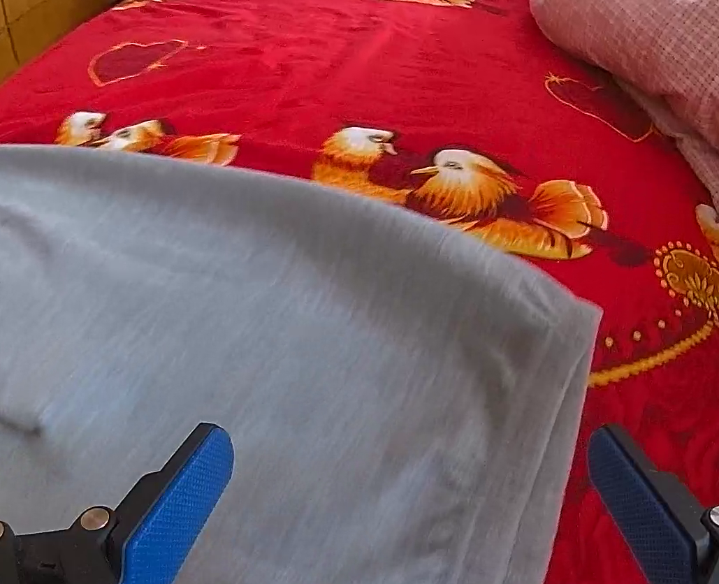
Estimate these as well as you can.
The depth of the spot at (541,212) is 27 centimeters.
The depth of the spot at (680,107) is 31 centimeters.
The depth of the spot at (68,331) is 19 centimeters.
The depth of the spot at (165,524) is 7 centimeters.
The depth of the spot at (502,458) is 16 centimeters.
The depth of the spot at (172,290) is 21 centimeters.
From the lens, the spot at (313,208) is about 22 centimeters away.
